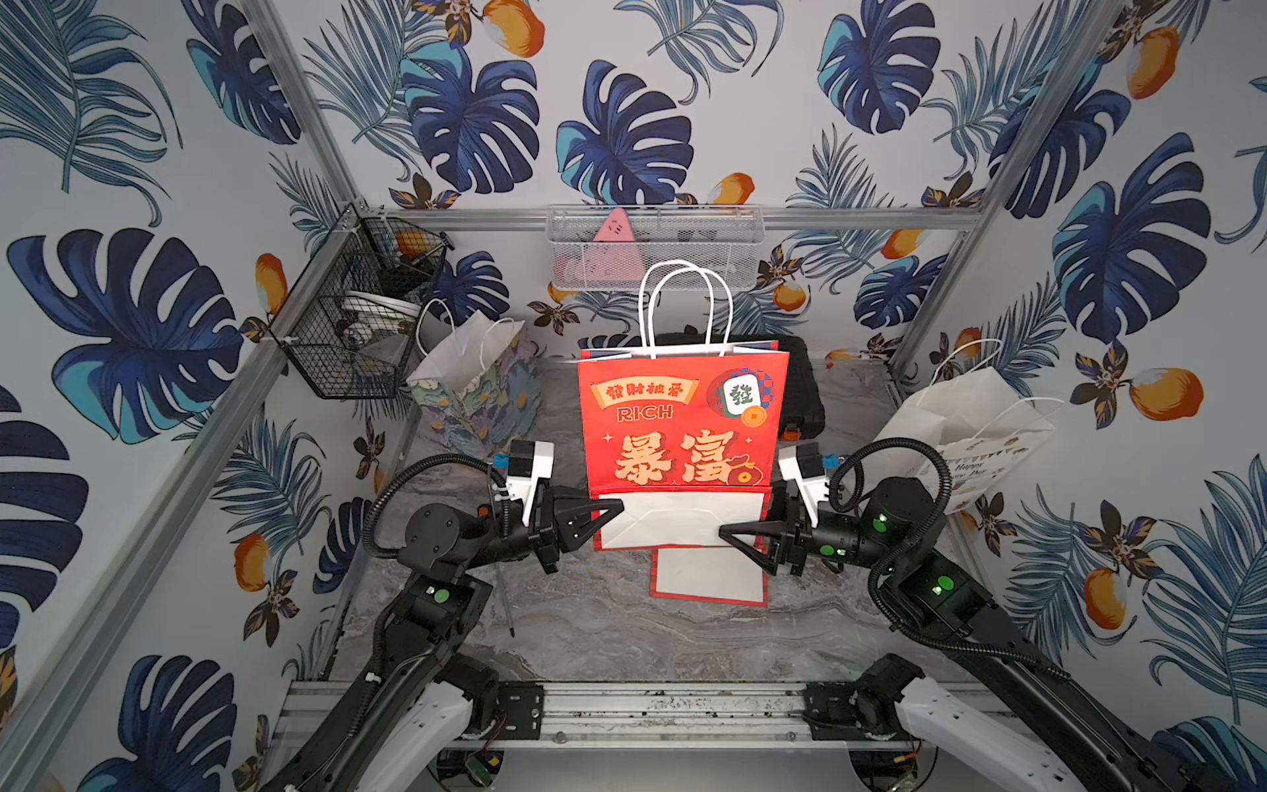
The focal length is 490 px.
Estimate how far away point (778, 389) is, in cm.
50.7
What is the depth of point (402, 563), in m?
0.484
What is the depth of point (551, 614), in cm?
85.7
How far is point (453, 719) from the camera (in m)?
0.612
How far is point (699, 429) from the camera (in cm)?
53.3
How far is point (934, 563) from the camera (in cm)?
54.7
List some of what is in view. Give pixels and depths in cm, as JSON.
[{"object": "orange handled screwdriver", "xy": [499, 573], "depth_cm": 90.6}]
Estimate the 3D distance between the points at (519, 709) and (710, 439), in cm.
54.0
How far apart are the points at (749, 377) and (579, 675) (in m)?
0.589
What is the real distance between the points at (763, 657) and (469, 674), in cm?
46.4
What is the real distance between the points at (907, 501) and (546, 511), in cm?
38.2
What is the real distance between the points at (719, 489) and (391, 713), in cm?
39.9
